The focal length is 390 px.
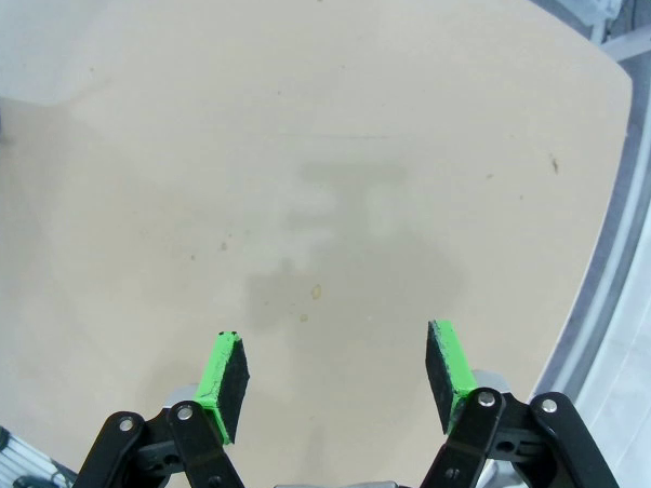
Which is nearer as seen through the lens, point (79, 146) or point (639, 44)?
point (79, 146)

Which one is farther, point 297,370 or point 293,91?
point 297,370

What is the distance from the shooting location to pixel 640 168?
105.8 centimetres

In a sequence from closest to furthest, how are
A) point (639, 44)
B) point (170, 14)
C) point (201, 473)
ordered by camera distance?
point (201, 473) < point (170, 14) < point (639, 44)

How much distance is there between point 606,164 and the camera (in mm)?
302

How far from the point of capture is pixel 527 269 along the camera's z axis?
31.1 centimetres

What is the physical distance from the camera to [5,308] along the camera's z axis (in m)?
0.283

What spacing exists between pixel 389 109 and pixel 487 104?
0.277 ft

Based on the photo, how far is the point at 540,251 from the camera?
12.19 inches

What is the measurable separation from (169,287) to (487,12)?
355mm

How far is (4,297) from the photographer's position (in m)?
0.282

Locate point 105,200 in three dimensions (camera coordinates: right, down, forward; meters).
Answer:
(-0.177, -0.036, 0.280)

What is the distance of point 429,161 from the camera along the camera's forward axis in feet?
0.963

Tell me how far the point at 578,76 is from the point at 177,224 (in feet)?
1.242

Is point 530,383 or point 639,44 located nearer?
point 530,383

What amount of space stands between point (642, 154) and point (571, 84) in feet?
3.954

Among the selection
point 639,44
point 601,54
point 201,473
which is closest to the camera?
point 201,473

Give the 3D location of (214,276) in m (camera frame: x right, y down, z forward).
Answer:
(-0.086, 0.025, 0.294)

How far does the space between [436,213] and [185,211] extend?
195mm

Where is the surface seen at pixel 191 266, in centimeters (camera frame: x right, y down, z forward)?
(-10.4, 1.7, 29.2)

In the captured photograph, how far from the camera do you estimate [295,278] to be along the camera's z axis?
0.979ft

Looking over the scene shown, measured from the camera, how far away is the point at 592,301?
3.485 feet
